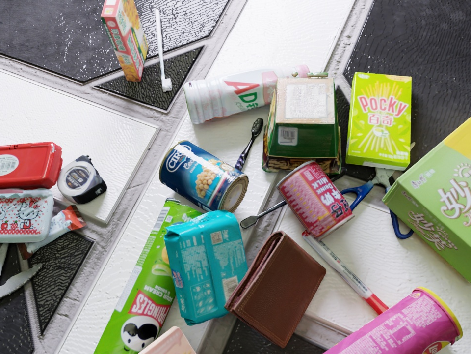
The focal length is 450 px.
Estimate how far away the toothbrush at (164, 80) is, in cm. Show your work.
Edges: (158, 9), (167, 91)
Actual size across the view: about 14.6 cm
Size in the image = sqrt((167 - 158)^2 + (91 - 9)^2) = 82 px
Depth = focal length * actual size / size in the image = 450 * 14.6 / 82 = 80.1 cm
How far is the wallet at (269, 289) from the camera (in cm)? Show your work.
Edges: (303, 249), (253, 328)
Actual size across the view: about 12.0 cm
Size in the image = sqrt((303 - 253)^2 + (328 - 249)^2) = 93 px
Depth = focal length * actual size / size in the image = 450 * 12.0 / 93 = 58.1 cm
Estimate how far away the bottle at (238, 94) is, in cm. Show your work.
Edges: (186, 104), (309, 71)
Actual size across the view: about 20.0 cm
Size in the image = sqrt((309 - 186)^2 + (104 - 71)^2) = 127 px
Depth = focal length * actual size / size in the image = 450 * 20.0 / 127 = 70.9 cm
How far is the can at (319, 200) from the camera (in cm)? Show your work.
Edges: (293, 169), (336, 229)
Actual size across the view: about 9.9 cm
Size in the image = sqrt((336 - 293)^2 + (229 - 169)^2) = 74 px
Depth = focal length * actual size / size in the image = 450 * 9.9 / 74 = 60.2 cm
